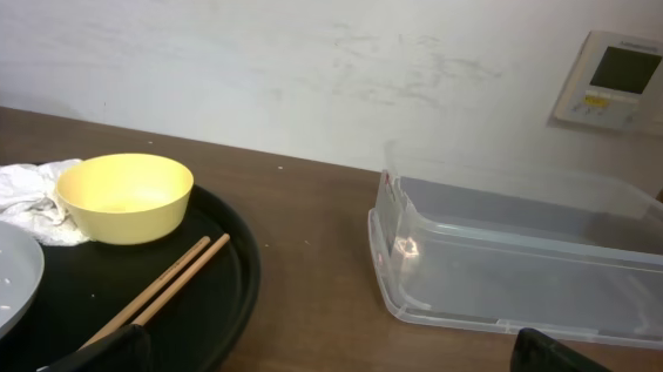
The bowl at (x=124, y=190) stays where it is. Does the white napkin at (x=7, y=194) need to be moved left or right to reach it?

right

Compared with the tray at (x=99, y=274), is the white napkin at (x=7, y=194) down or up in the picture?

up

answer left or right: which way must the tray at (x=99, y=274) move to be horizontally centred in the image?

right

